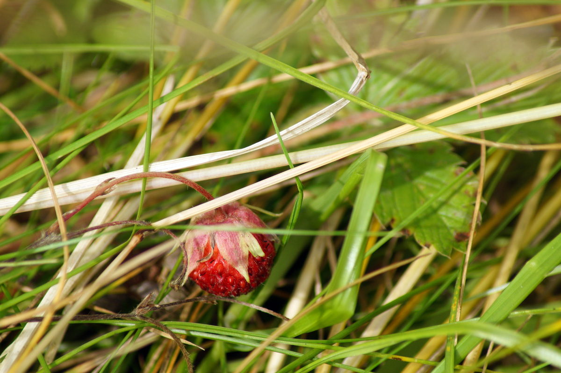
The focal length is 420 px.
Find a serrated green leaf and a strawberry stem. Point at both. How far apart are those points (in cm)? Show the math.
Serrated green leaf: at (420, 187), depth ≈ 8.0 cm
Strawberry stem: at (132, 176), depth ≈ 6.1 cm
Offset across the image ≈ 4.8 cm
Depth offset = 8.0 - 6.1 = 1.9 cm
Straight-line distance = sqrt(offset across the image^2 + depth offset^2) = sqrt(4.8^2 + 1.9^2) = 5.2 cm
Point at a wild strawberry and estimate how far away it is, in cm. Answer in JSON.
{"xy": [227, 252], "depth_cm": 5.9}
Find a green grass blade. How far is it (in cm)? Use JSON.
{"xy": [348, 254], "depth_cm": 5.2}
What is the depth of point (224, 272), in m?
0.059
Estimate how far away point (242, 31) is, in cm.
9.3
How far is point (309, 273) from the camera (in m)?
0.077
